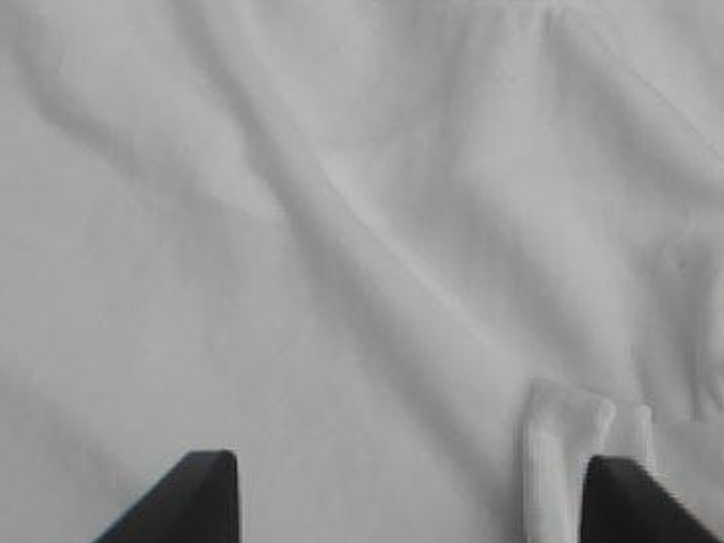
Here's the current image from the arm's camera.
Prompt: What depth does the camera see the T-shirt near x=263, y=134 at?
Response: It's roughly 308mm from the lens.

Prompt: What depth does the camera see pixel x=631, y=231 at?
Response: It's roughly 278mm from the lens.

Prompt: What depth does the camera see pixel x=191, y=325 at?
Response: It's roughly 296mm from the lens.

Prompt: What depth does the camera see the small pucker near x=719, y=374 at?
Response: It's roughly 260mm from the lens.

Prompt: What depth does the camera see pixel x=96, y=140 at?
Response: It's roughly 316mm from the lens.

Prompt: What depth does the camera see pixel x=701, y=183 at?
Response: It's roughly 277mm from the lens.

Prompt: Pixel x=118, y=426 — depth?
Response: Roughly 292mm from the viewpoint.

